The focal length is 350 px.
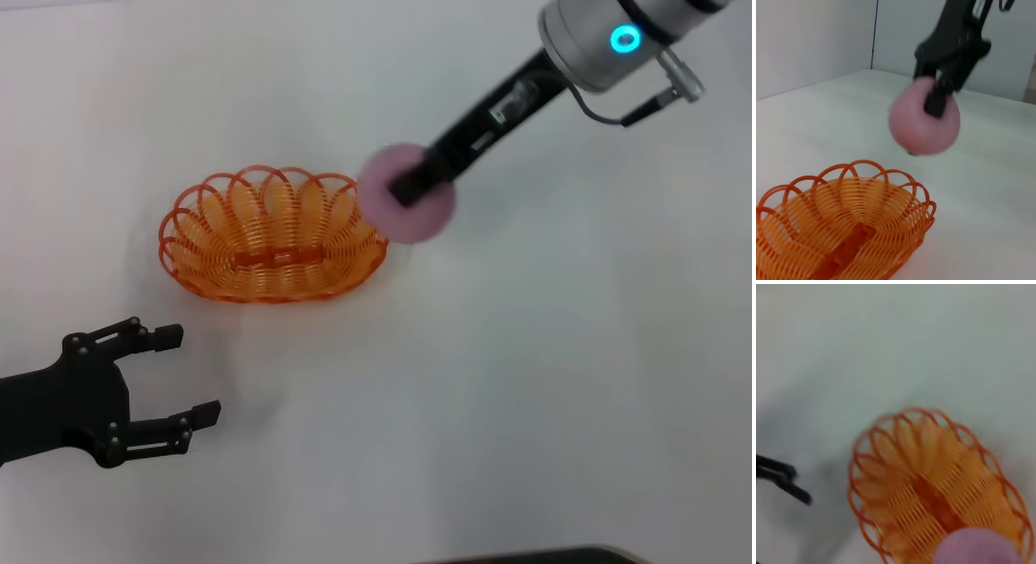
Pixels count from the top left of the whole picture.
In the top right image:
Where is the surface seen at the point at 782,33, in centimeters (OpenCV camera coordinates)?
(-17.6, -16.6, 56.1)

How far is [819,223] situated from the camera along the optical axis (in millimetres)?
279

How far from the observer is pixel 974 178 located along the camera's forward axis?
415mm

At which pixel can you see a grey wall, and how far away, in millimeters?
(788, 47), 581 millimeters

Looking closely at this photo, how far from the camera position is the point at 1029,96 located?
253.0cm

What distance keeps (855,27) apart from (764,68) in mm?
256

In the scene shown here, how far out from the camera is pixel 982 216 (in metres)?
0.35

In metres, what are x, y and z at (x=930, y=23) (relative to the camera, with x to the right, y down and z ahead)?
(0.074, -0.253, 0.772)

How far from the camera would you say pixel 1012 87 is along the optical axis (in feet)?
2.51

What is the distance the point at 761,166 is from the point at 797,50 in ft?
0.93

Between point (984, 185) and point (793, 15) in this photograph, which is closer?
point (984, 185)

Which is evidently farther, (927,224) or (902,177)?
(902,177)

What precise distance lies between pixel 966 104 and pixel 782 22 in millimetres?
356

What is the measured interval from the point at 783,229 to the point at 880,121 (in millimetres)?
310

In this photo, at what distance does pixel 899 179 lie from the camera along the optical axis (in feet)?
1.28

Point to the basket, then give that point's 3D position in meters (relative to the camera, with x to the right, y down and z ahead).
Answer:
(834, 230), at (-0.049, 0.071, 0.280)

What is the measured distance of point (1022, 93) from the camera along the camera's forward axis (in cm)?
76.3

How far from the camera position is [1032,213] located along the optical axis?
1.191ft

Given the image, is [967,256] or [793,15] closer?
[967,256]

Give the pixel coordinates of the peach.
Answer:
(924,124)
